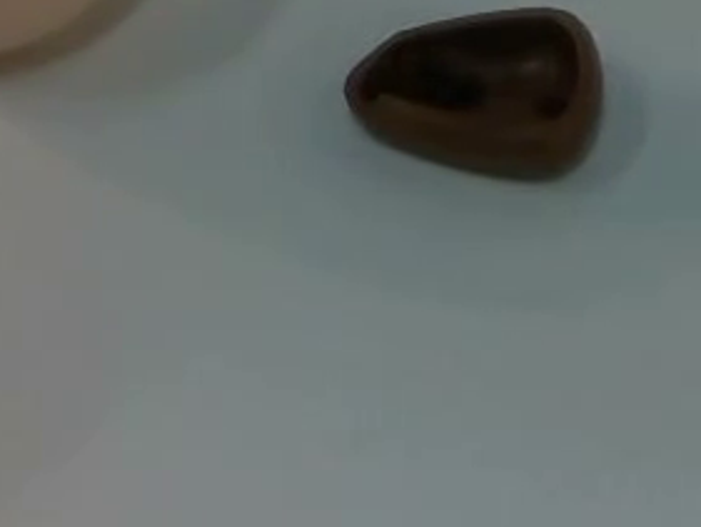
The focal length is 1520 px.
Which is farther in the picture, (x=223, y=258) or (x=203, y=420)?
(x=223, y=258)

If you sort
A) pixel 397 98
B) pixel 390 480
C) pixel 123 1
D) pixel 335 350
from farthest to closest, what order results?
pixel 123 1
pixel 397 98
pixel 335 350
pixel 390 480

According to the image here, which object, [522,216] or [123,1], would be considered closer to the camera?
[522,216]

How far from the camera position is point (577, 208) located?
0.532m

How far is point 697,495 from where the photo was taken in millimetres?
444

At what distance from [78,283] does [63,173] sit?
0.188 ft

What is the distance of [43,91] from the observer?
0.609 meters

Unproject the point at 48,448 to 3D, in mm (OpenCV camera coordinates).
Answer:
(-94, 58, 488)

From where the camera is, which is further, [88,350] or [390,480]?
[88,350]

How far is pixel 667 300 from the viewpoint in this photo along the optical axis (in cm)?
49.8

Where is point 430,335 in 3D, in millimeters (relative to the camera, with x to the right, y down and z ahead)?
(26, 24, 500)

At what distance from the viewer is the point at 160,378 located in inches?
19.76

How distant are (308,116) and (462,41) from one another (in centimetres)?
6.5

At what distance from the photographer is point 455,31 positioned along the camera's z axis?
570 millimetres

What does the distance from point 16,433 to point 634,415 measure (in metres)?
0.195

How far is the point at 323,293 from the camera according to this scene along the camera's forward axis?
519 millimetres

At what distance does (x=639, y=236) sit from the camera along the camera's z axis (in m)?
0.519

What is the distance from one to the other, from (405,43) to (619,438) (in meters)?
0.185

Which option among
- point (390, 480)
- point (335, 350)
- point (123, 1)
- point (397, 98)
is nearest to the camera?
point (390, 480)

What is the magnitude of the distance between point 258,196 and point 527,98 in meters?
0.106

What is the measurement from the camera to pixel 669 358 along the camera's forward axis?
1.577 ft

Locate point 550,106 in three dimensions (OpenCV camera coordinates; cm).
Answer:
(7.3, -5.8, 55.2)
